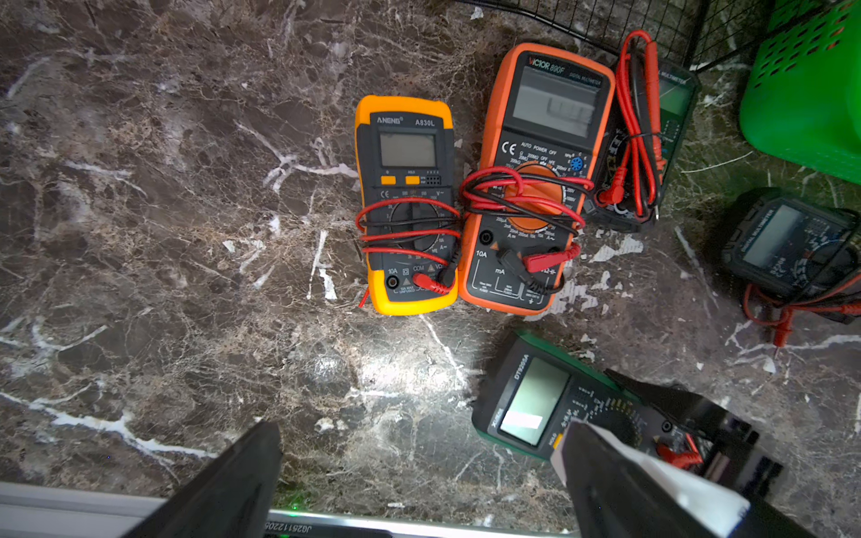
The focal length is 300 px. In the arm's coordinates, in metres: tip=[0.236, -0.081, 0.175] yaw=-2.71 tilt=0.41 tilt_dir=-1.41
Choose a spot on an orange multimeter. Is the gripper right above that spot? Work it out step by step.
Orange multimeter: at (536, 177)
Going straight down, the gripper lands at: (398, 315)
Offset right in the image: about 0.091 m
Offset up in the image: about 0.099 m
Image right, in the arm's axes = (cos(yaw), sin(yaw)) = (cos(-2.71), sin(-2.71)) = (-0.908, -0.418)
Image up, in the arm's axes = (-sin(yaw), cos(yaw)) = (0.418, -0.908)
Move = offset right * image right + offset up * image up = 0.091 * (-0.908, -0.418) + 0.099 * (0.418, -0.908) = (-0.041, -0.128) m
Goal = tip + move = (0.236, -0.081) + (-0.041, -0.128) = (0.195, -0.209) m
Length of the move = sqrt((-0.041)^2 + (-0.128)^2) = 0.134 m
Lined up (within 0.02 m)? 0.134 >= 0.02, so no
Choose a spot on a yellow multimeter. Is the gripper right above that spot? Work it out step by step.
Yellow multimeter: at (405, 205)
Going straight down, the gripper lands at: (398, 315)
Offset right in the image: about 0.004 m
Offset up in the image: about 0.083 m
Image right, in the arm's axes = (cos(yaw), sin(yaw)) = (cos(-2.71), sin(-2.71)) = (-0.908, -0.418)
Image up, in the arm's axes = (-sin(yaw), cos(yaw)) = (0.418, -0.908)
Move = offset right * image right + offset up * image up = 0.004 * (-0.908, -0.418) + 0.083 * (0.418, -0.908) = (0.031, -0.077) m
Goal = tip + move = (0.236, -0.081) + (0.031, -0.077) = (0.267, -0.158) m
Length of the move = sqrt(0.031^2 + (-0.077)^2) = 0.083 m
Lined up (within 0.02 m)? 0.083 >= 0.02, so no
